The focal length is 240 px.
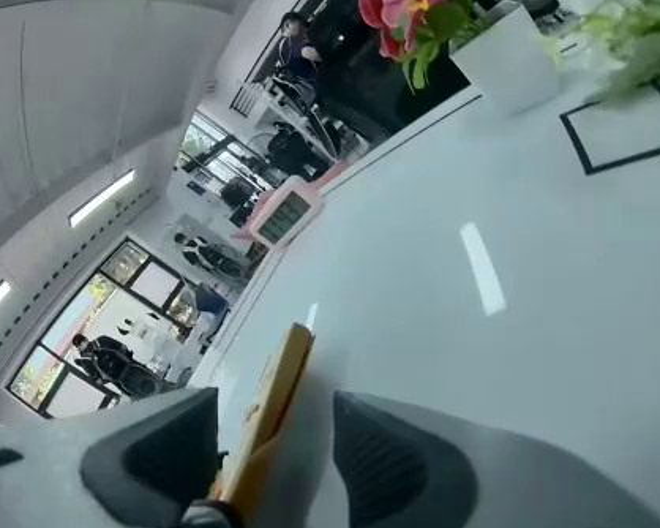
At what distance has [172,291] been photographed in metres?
3.85

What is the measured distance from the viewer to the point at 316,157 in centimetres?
277.5

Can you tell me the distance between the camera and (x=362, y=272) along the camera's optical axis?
20.2 cm

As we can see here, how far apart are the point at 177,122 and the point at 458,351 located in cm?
438.5

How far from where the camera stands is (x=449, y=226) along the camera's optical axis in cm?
15.5

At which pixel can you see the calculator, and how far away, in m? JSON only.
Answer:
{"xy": [267, 403], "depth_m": 0.104}

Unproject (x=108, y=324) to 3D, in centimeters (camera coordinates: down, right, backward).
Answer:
(99.0, -359.4, -280.3)

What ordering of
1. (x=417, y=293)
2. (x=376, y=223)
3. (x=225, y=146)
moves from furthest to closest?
(x=225, y=146), (x=376, y=223), (x=417, y=293)

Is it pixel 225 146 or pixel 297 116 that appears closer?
pixel 297 116

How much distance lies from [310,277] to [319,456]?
0.19 m

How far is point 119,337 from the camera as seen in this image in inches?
112.65

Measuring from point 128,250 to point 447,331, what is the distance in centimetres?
505.0

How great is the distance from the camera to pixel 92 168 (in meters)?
1.88

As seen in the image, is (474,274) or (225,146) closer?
(474,274)

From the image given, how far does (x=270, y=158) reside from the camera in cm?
268.0

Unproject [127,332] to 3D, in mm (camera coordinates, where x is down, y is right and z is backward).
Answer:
(1136, -3310, -2966)

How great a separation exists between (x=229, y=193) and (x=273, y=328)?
4.89 m

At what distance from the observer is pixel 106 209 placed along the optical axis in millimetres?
2812
